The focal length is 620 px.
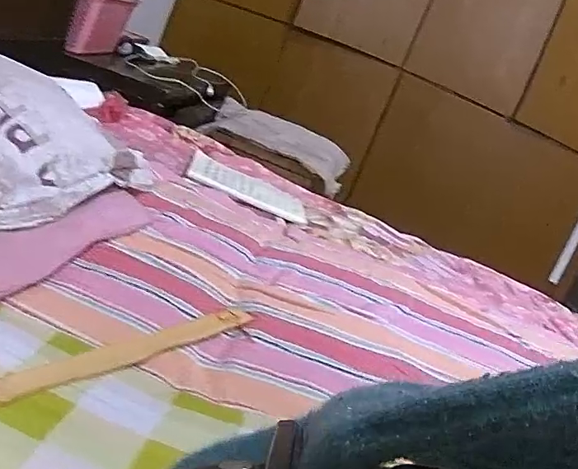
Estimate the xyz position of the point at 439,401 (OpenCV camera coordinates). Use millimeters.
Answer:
(26, 29, 101)

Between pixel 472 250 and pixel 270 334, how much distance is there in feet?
5.626

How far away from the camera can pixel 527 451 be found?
0.100 m

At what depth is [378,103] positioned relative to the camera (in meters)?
2.077

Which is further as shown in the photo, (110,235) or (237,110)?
(237,110)

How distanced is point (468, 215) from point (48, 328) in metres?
1.880

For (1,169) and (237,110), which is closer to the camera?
(1,169)

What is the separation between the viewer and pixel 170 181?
896mm

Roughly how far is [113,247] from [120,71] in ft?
2.305

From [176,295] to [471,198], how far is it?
5.598 feet

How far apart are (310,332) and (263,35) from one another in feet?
5.380

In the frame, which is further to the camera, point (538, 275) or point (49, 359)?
point (538, 275)

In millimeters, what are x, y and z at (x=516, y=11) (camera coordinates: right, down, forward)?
(769, -787, 1926)

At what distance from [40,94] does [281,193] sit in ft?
1.769

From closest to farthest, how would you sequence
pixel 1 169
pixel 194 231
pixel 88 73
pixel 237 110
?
pixel 1 169, pixel 194 231, pixel 88 73, pixel 237 110

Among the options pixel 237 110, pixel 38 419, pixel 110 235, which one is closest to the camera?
pixel 38 419

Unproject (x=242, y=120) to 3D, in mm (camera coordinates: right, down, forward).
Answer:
(-109, -264, 1408)

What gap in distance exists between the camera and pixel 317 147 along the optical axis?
142.4 centimetres

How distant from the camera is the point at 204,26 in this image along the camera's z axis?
2.090 metres

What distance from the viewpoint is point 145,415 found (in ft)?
1.350

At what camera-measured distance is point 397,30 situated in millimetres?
2002

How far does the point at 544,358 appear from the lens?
0.790m

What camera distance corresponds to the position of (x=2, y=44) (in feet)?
3.102
